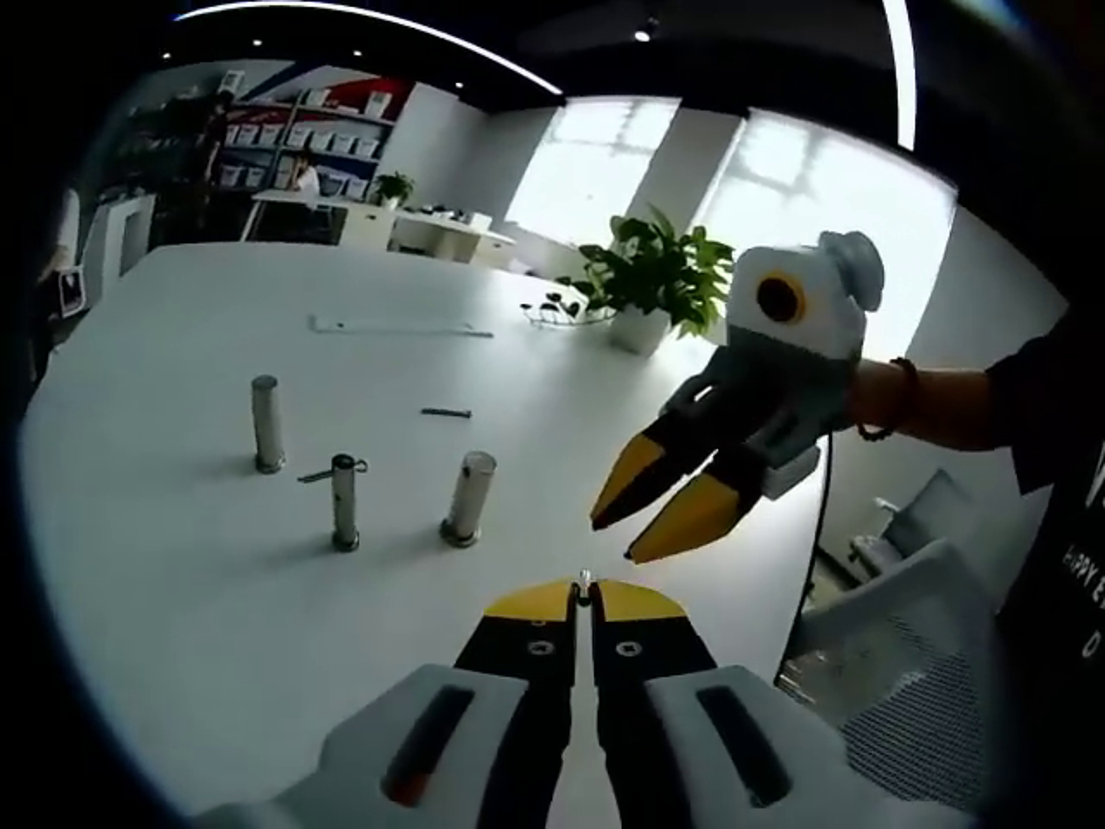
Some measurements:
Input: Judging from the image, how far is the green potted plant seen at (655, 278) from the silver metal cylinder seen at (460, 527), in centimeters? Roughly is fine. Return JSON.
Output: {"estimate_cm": 72}
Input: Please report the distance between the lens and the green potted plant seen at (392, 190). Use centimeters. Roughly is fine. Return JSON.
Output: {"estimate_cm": 249}
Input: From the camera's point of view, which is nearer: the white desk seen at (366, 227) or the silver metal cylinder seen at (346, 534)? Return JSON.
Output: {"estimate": "silver metal cylinder"}
